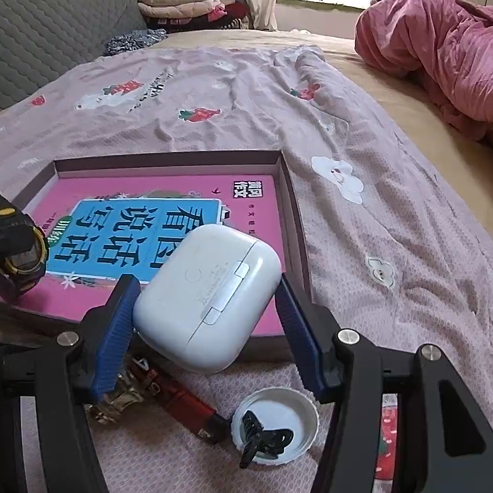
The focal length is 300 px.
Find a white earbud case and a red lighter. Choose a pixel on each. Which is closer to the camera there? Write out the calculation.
White earbud case: pixel (207, 295), depth ≈ 9.9 cm
Red lighter: pixel (188, 400), depth ≈ 14.9 cm
Comparison: 9.9 < 14.9
Closer to the camera: white earbud case
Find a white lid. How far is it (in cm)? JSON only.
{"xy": [274, 424], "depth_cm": 13.3}
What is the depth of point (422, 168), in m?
0.345
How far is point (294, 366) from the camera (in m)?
0.165
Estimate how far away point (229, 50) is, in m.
0.889
